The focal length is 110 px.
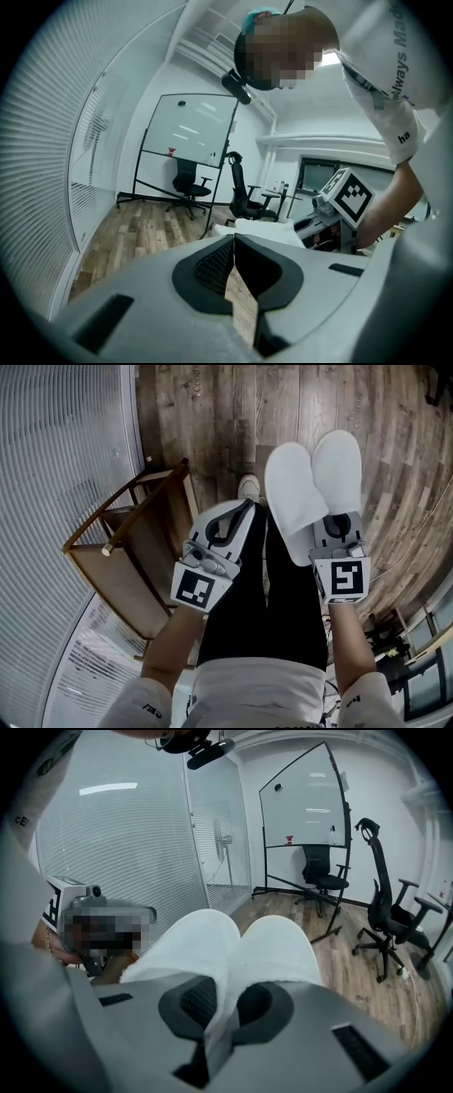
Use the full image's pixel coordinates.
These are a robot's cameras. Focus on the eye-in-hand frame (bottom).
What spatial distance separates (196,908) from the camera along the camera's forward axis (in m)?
0.997

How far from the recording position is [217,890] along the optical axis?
1.170m

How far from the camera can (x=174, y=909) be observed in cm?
81.6

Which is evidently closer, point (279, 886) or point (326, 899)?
point (326, 899)

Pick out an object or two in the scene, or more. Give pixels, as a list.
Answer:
- black office chair (386, 907)

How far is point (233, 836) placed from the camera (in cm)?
118.4

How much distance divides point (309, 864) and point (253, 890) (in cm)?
105.2

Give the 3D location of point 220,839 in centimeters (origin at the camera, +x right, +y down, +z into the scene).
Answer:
(-9.1, -78.0, 102.7)

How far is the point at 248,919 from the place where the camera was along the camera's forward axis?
1.292 metres

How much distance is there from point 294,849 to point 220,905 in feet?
4.787

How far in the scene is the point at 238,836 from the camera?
4.177 feet

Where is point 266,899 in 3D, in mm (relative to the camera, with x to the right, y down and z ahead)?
(618, -184, 1699)

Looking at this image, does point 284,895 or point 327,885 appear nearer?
point 327,885

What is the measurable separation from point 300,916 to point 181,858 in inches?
55.47

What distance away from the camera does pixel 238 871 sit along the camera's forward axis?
4.698 ft

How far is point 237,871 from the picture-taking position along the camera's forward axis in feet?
4.627

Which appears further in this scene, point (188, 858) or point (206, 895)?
point (206, 895)

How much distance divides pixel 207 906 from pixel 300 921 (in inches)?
42.44
